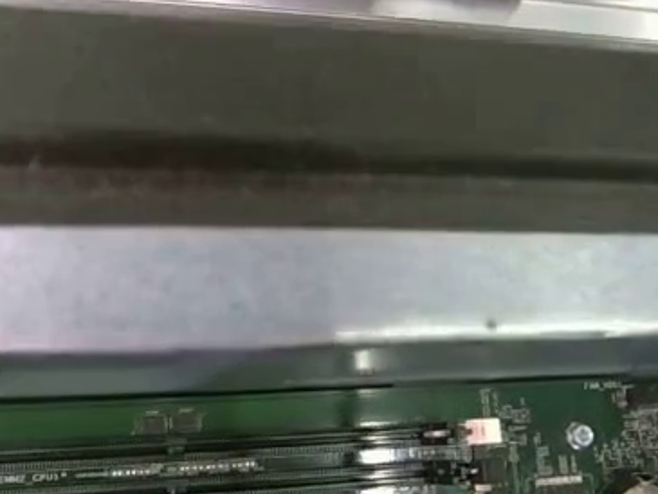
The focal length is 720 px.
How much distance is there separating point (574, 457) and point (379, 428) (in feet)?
0.203

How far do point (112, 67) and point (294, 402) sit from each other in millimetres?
158

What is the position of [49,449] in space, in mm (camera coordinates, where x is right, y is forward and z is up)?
(-69, 166, -50)

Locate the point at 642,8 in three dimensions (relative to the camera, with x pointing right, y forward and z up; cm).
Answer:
(11.8, 29.6, 9.0)

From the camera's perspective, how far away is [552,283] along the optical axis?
0.045 metres

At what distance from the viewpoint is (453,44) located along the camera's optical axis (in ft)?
0.149

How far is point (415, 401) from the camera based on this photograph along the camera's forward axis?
198mm

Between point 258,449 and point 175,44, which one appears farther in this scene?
point 258,449

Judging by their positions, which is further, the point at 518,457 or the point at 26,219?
the point at 518,457

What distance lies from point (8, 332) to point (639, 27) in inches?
11.90

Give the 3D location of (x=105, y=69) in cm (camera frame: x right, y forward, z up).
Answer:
(-1.2, 3.8, 1.0)

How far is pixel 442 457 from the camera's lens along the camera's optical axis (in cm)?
19.3

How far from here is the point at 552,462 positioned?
0.689 feet

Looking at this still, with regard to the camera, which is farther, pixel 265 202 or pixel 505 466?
pixel 505 466

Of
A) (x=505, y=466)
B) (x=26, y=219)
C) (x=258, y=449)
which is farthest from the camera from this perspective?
(x=505, y=466)

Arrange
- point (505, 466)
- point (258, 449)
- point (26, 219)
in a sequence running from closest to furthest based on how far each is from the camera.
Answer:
point (26, 219), point (258, 449), point (505, 466)

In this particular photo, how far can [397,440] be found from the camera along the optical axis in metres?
0.194

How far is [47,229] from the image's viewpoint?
36 mm

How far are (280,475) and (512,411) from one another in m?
0.072

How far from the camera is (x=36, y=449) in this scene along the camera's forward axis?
165 millimetres

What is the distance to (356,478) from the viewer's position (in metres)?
0.188

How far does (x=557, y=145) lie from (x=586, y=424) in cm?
19.0
